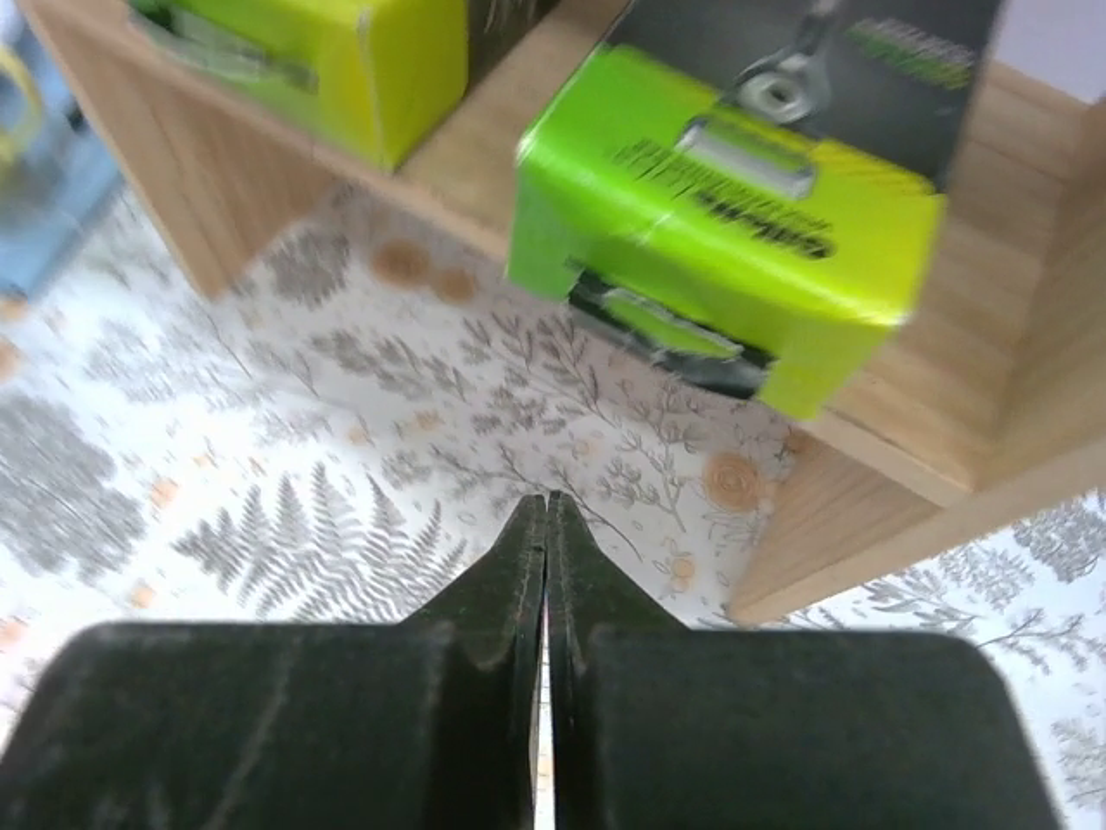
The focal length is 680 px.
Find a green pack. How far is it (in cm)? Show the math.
Position in the image: (735, 173)
Edges: (543, 113), (938, 220)
Apparent size = √((938 − 543)² + (220 − 113)²) = 409 px
True size ≈ 9.9 cm
Depth = focal length × true size ÷ apparent size = 680 × 9.9 ÷ 409 = 16.5 cm
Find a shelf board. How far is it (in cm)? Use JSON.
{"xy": [916, 415], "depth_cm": 20.1}
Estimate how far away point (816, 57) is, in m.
0.184
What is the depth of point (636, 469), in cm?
41.7
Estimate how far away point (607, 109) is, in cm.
16.7
